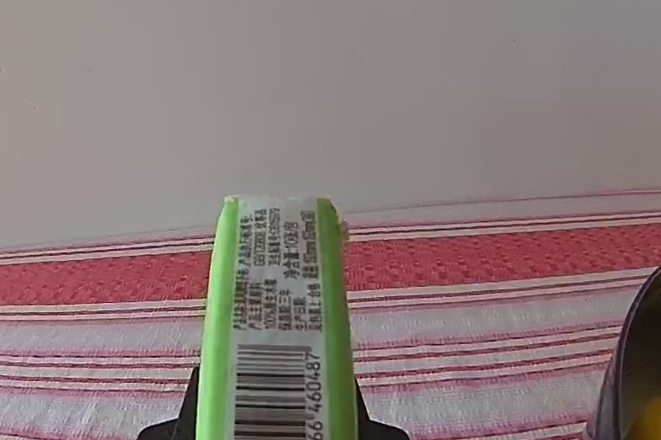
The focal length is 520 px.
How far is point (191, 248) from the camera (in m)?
0.338
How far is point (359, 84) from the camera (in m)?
0.325
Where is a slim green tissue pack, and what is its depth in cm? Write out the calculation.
Position in the image: (276, 369)
Edge pixels: (198, 384), (355, 384)
Apparent size = 355 - 198 = 157 px
Physical size ≈ 2.5 cm
Distance from the camera = focal length * physical size / apparent size = 520 * 2.5 / 157 = 8.3 cm
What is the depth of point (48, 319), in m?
0.286
